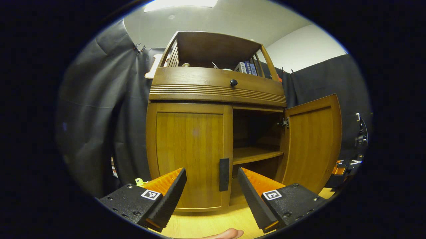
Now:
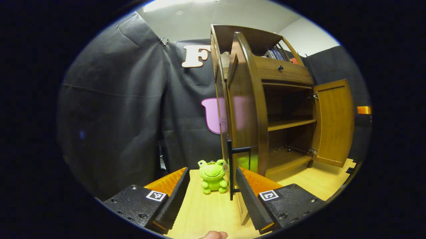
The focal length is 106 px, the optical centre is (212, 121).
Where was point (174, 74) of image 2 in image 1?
[136, 85]
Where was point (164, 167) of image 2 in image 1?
[117, 176]
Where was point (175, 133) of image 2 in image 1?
[126, 146]
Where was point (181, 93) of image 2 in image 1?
[137, 106]
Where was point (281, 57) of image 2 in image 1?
[253, 71]
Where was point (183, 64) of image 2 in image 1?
[146, 75]
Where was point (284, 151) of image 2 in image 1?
hidden
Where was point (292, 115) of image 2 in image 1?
[257, 141]
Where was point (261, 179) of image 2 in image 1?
on the gripper
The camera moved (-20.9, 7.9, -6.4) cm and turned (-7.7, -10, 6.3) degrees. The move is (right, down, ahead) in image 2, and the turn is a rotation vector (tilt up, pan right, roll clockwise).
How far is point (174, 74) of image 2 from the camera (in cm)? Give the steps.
Match in image 1: (136, 85)
Lens distortion: too large to triangulate
Depth ≈ 74.4 cm
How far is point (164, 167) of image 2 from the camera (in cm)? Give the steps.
Match in image 1: (117, 176)
Lens distortion: too large to triangulate
Depth ≈ 64.8 cm
